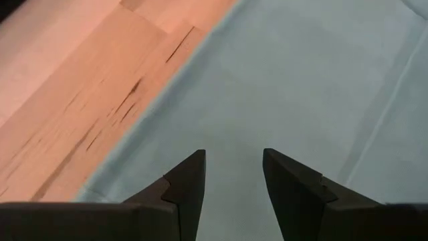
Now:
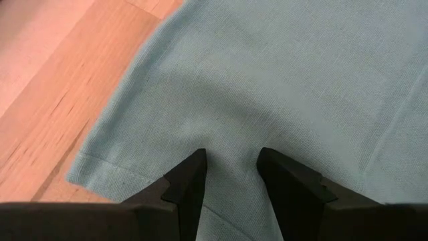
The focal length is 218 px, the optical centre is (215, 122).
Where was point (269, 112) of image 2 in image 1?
[259, 137]
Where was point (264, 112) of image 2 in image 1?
[255, 137]
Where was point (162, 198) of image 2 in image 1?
on the gripper
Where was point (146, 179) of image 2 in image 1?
hidden
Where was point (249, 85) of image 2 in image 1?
[245, 116]
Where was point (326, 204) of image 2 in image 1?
on the gripper
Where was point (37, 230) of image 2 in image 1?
on the gripper
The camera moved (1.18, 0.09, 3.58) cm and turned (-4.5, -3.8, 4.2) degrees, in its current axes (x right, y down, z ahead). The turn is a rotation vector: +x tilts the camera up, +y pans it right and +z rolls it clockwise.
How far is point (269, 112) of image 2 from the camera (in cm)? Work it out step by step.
Match in image 1: (259, 137)
Lens distortion: small
With the camera's turn undone = (259, 137) rotated by (4.5, 3.8, -4.2) degrees = (275, 116)
Parallax in x = 275 - 269 = 6 px, too small to triangulate
Estimated depth: about 10.1 cm
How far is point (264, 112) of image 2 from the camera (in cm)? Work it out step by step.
Match in image 1: (255, 137)
Lens distortion: small
With the camera's turn undone = (255, 137) rotated by (4.5, 3.8, -4.2) degrees = (270, 116)
Parallax in x = 270 - 264 = 6 px, too small to triangulate
Estimated depth: about 10.1 cm
